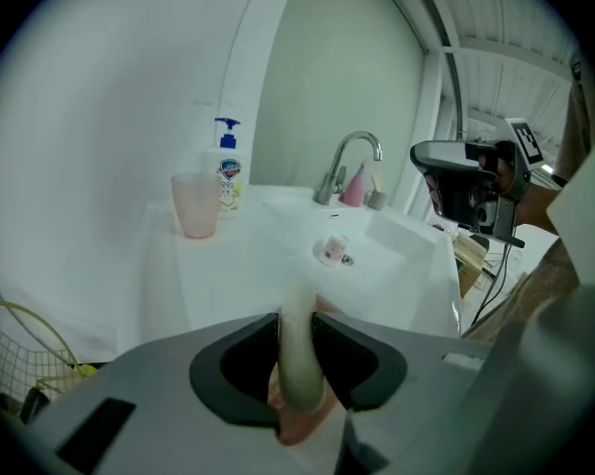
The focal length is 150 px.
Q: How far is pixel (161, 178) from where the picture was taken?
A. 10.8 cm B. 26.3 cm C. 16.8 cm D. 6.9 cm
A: B. 26.3 cm
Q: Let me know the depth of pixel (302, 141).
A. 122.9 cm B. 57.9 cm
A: B. 57.9 cm
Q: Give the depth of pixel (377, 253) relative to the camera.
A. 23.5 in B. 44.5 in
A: A. 23.5 in
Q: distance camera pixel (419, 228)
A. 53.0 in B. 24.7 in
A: B. 24.7 in
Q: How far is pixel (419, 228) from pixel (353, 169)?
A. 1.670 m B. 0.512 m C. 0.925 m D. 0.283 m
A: B. 0.512 m
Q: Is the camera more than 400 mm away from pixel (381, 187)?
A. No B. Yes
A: B. Yes
